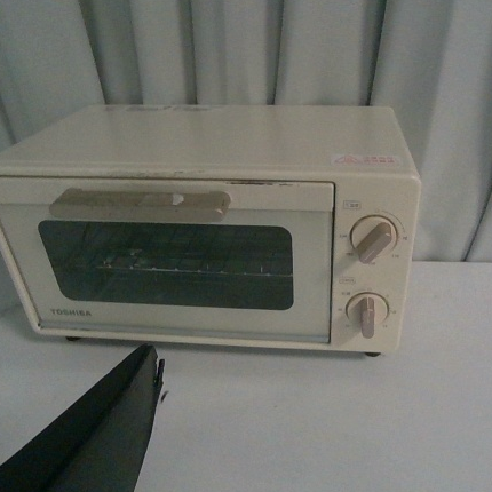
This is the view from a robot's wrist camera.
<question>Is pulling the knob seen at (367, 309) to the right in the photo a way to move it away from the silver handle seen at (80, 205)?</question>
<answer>yes</answer>
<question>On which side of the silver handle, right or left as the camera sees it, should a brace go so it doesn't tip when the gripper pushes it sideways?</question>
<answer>left</answer>
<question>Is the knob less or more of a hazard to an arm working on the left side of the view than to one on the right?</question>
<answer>less</answer>
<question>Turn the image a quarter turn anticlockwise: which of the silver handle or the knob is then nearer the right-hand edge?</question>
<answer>the knob</answer>
